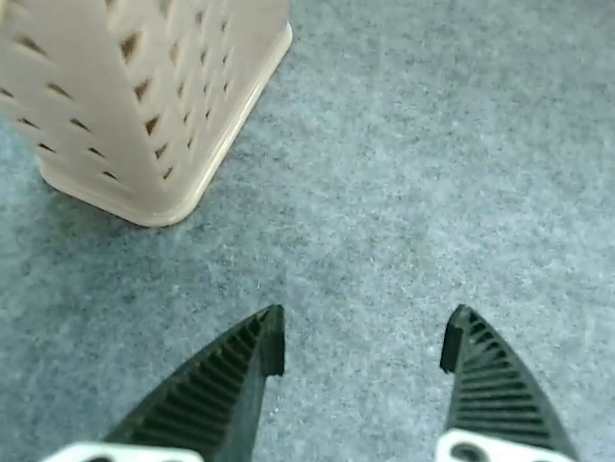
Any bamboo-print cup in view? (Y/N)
N.

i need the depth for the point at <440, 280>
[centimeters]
~19.7 cm.

